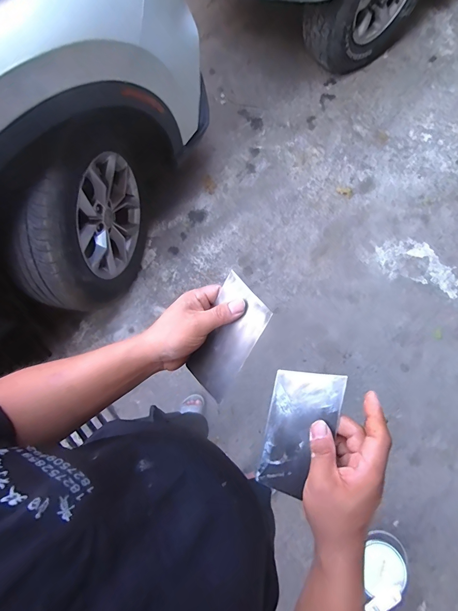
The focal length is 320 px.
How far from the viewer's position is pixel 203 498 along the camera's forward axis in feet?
1.020

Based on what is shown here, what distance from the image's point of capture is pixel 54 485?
0.746 feet

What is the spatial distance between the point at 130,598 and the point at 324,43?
7.310 ft

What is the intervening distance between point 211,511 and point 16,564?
16.9 cm

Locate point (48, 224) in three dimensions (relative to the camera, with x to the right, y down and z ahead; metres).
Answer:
(-0.507, -0.229, 0.905)

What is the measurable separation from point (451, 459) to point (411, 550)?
1.216 ft

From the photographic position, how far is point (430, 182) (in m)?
1.715

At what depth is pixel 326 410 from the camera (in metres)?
0.341

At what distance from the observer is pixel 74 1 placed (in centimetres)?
73.7

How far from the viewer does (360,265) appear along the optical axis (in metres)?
1.557

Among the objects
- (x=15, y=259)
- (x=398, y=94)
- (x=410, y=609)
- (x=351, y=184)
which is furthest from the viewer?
(x=398, y=94)

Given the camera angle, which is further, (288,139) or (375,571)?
(288,139)

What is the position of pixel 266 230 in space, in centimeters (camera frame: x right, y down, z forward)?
(19.4, -38.2, 164.5)

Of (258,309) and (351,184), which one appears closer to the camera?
(258,309)

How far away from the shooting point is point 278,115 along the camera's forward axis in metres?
1.901

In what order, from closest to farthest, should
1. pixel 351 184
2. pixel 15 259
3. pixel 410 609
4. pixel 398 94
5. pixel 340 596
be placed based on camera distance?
pixel 340 596 → pixel 15 259 → pixel 410 609 → pixel 351 184 → pixel 398 94

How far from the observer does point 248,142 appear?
1.866m

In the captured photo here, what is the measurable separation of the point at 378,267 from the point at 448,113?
1176 mm

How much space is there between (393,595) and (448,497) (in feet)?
1.475

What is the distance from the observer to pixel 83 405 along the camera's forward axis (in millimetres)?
363

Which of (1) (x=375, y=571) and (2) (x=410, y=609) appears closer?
(1) (x=375, y=571)

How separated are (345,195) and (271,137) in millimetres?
558

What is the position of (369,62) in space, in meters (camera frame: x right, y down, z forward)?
(0.875, -1.511, 1.999)
